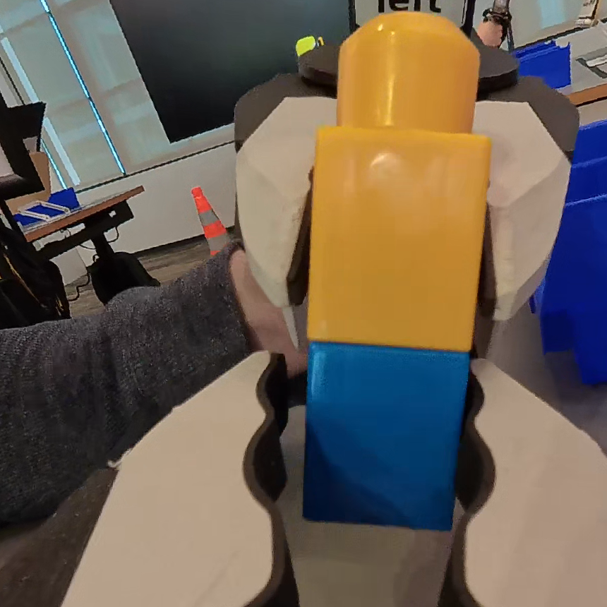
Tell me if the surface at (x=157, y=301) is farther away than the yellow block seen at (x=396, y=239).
Yep

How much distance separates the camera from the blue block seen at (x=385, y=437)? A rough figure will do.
About 11 centimetres

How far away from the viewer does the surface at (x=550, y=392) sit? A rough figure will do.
About 30 centimetres

